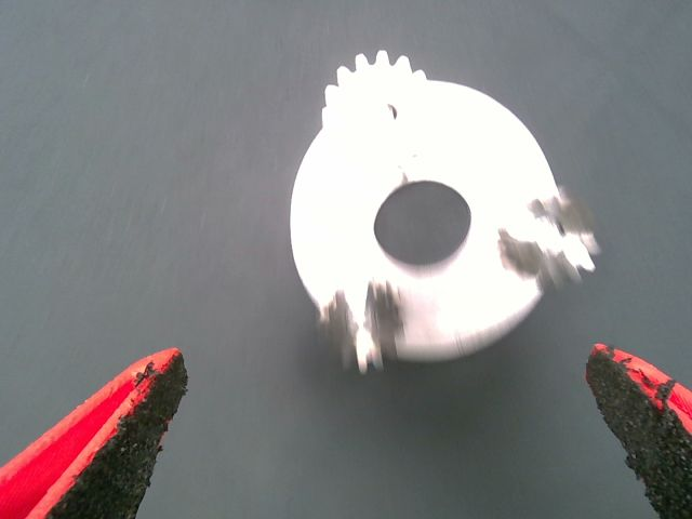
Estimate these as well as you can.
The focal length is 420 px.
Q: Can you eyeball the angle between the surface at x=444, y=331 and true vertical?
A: around 84°
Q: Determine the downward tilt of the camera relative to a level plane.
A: around 90°
